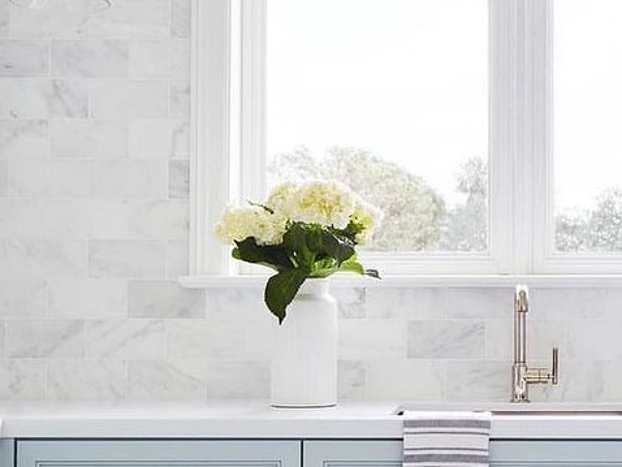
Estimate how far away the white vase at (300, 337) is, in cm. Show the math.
Edges: (310, 280), (307, 409)
Actual span: about 27.6 cm
Span in the image = sqrt((310 - 307)^2 + (409 - 280)^2) = 129 px
Focal length: about 1610 px
Depth = focal length * actual span / span in the image = 1610 * 27.6 / 129 = 344.5 cm
